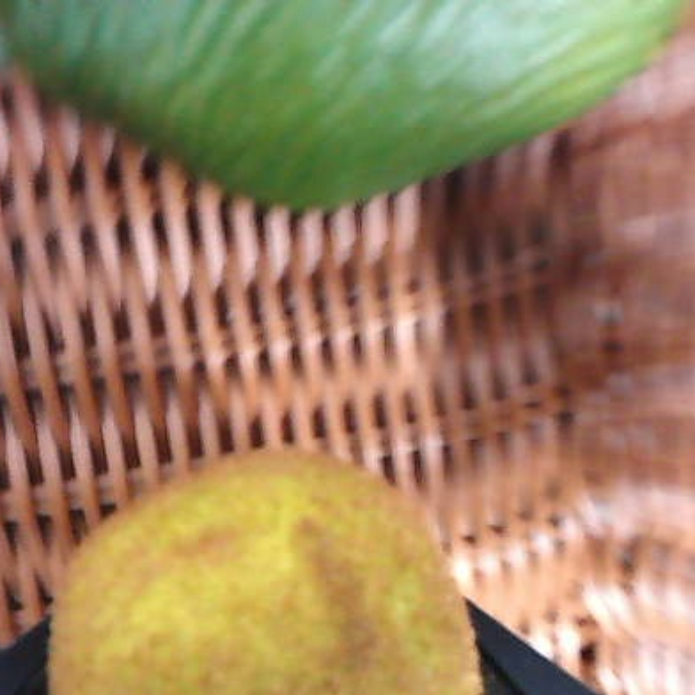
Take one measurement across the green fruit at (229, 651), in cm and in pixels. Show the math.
Physical size ≈ 4.7 cm
Endpoints: (50, 651), (474, 651)
Size in pixels = 474 − 50 = 424 px
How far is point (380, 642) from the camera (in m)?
0.082
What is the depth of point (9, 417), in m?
0.141
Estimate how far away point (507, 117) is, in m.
0.094
